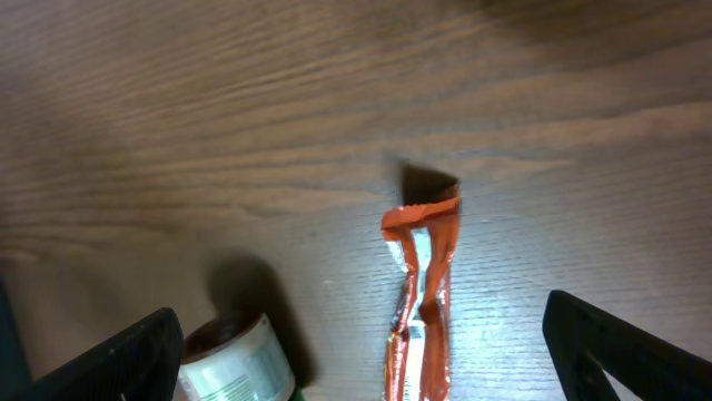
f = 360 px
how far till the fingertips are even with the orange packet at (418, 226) 108 mm
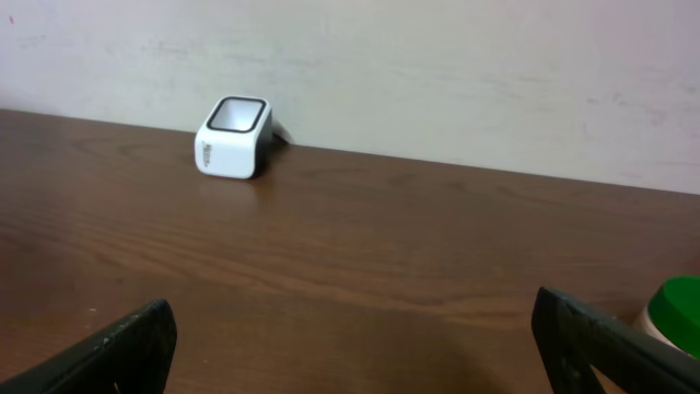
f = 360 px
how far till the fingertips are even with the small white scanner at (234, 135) 399 mm
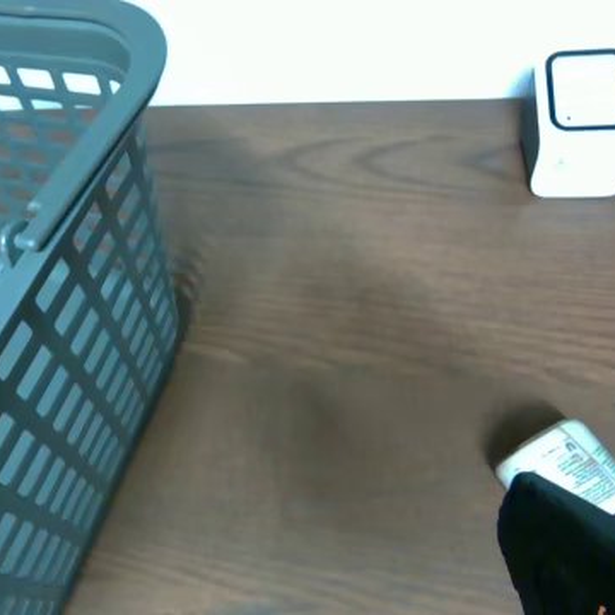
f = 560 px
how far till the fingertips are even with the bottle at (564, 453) 200 mm
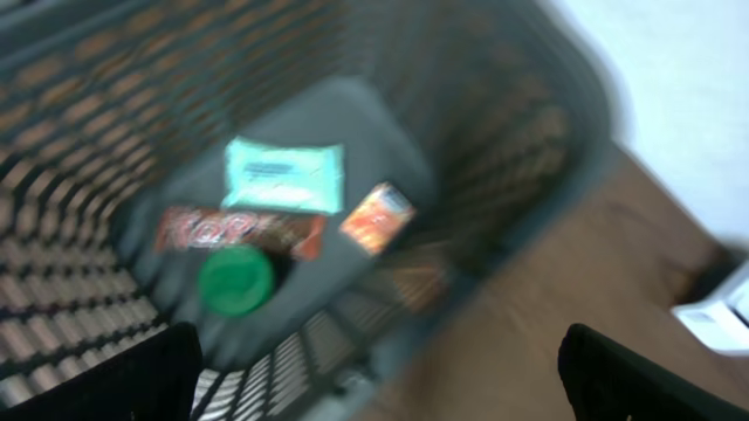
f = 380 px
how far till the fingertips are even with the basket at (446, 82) 327 mm
